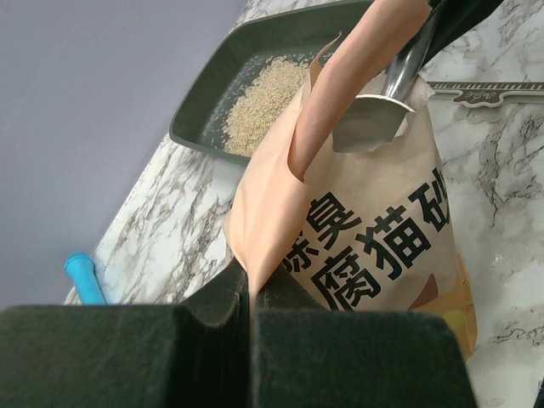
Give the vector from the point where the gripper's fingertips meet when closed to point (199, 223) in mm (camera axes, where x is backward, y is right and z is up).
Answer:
(-366, -109, -6)

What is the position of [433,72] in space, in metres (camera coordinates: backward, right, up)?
(-0.382, 0.185, 0.157)

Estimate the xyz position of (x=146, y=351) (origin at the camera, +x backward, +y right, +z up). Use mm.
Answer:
(-32, -12, -14)

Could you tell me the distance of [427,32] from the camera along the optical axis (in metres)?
0.186

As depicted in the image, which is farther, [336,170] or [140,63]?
[140,63]

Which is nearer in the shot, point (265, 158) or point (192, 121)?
point (265, 158)

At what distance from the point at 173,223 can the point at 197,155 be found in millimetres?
136

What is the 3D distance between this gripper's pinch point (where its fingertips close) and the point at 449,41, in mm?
167

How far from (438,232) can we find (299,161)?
90 mm

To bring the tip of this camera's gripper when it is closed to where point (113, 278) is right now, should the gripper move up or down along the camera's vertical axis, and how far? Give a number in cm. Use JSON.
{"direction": "down", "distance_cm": 10.8}

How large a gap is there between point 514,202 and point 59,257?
743 mm

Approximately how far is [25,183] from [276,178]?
2.170ft

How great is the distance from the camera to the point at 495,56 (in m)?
0.345

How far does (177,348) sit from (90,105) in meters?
0.714

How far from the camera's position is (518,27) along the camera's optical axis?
1.128 feet

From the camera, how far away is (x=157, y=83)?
70.5cm

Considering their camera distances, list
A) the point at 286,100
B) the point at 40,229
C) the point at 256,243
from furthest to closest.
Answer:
the point at 40,229, the point at 286,100, the point at 256,243

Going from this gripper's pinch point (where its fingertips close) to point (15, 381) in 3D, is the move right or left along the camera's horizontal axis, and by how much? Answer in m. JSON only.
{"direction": "left", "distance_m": 0.017}

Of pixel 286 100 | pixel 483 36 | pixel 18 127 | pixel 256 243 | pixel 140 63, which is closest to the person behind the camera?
pixel 256 243

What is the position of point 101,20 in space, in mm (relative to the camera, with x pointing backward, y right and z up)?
(-608, -319, 346)

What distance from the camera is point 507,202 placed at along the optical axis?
0.279m

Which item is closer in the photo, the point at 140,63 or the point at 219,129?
the point at 219,129

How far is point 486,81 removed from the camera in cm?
33.7

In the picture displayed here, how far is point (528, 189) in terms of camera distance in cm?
27.4

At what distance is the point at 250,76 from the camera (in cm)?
61.5

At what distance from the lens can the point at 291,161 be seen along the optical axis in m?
0.102

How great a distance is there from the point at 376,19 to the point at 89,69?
2.222ft
